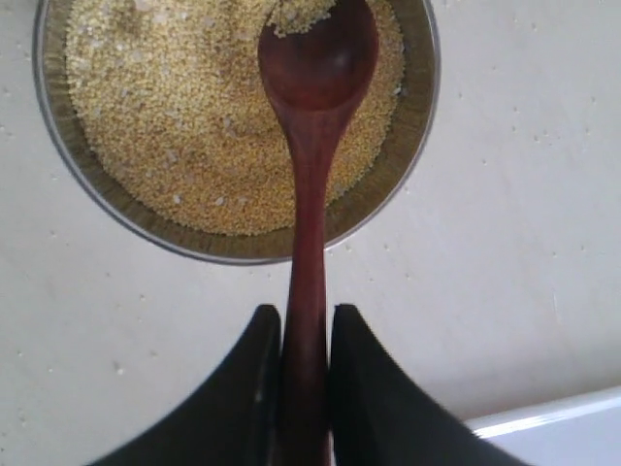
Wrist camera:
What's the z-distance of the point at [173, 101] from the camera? I'd estimate 179 millimeters.
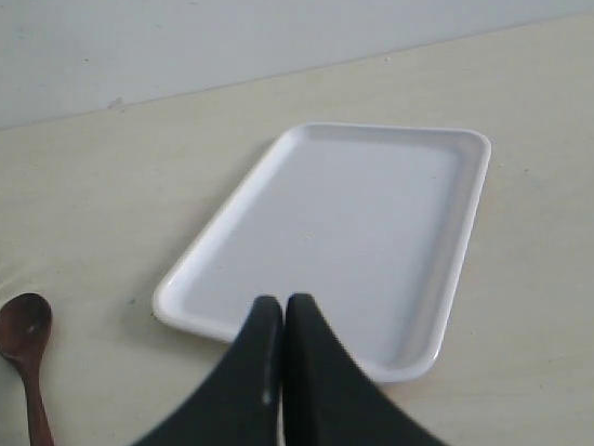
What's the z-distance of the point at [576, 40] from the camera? I'd estimate 590 millimeters.
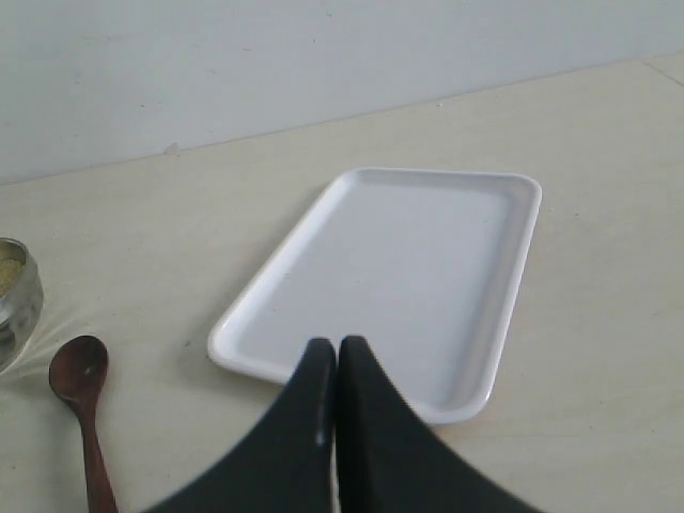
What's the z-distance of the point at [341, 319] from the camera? I'd estimate 380 millimeters.
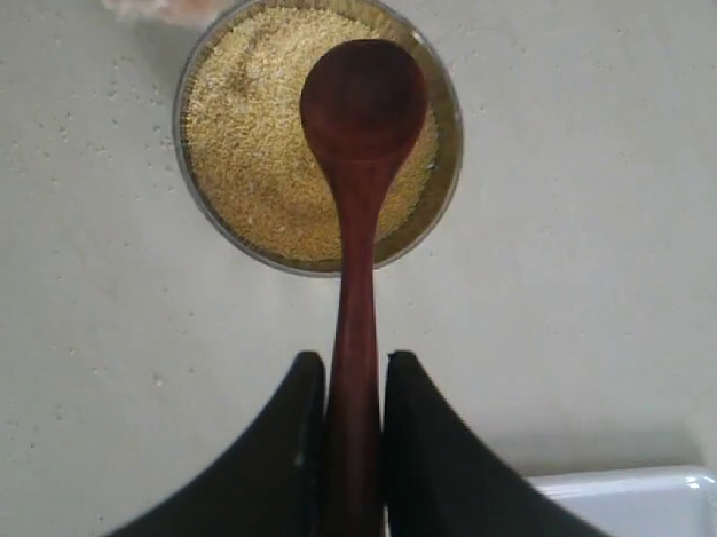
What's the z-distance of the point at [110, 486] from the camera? I'd estimate 302 millimeters.
